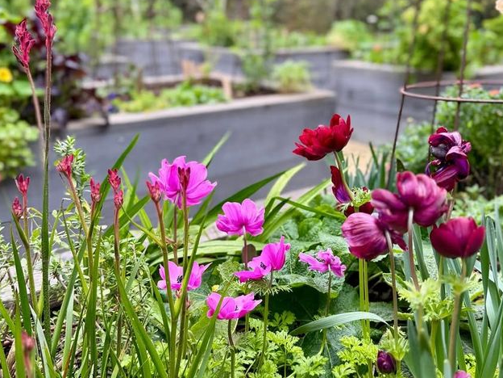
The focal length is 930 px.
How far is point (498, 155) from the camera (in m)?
2.32
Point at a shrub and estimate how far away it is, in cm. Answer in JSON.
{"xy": [487, 136], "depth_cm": 230.8}
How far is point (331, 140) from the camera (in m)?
1.14
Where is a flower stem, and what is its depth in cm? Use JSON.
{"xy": [45, 202], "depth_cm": 110.4}
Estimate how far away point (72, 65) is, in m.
2.79
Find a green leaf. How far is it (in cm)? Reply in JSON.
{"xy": [337, 321], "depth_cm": 117.7}
